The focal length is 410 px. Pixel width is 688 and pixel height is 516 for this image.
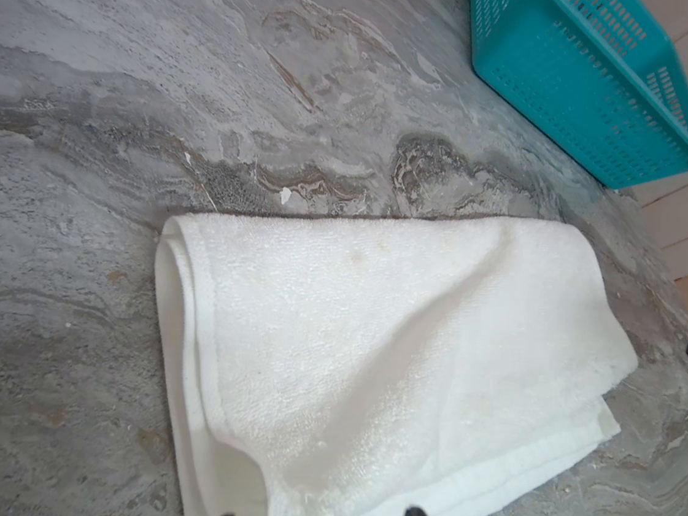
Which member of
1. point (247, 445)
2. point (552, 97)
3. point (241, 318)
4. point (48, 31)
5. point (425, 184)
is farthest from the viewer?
point (552, 97)

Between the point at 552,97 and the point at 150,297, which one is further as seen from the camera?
the point at 552,97

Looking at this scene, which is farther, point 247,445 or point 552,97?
point 552,97

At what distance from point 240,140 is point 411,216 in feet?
0.46

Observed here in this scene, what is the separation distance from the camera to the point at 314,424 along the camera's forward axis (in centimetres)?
19.3

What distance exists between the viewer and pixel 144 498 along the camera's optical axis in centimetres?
16.0

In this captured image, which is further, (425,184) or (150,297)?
(425,184)

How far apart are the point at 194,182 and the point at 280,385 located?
4.63 inches

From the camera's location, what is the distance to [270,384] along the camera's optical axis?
194 millimetres

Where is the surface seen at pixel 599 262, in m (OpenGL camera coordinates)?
(0.296, -0.008, -0.499)

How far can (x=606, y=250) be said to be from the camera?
20.65 inches

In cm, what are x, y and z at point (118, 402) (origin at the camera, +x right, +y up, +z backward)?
(-9.8, -5.9, -16.9)

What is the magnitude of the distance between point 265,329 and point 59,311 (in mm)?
90

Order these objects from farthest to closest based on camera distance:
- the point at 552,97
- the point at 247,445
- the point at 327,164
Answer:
the point at 552,97
the point at 327,164
the point at 247,445

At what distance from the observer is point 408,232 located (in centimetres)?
28.6

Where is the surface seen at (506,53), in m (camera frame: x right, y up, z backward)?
(0.168, 0.196, -0.461)

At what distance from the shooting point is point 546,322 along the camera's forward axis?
33.3 centimetres

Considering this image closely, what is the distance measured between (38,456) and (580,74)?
537 millimetres

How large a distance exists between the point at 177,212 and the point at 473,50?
410mm

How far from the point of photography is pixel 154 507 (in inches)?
6.33

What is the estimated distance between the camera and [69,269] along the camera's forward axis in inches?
7.06

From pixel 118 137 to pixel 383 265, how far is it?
16.4 centimetres

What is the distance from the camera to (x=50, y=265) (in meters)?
0.18
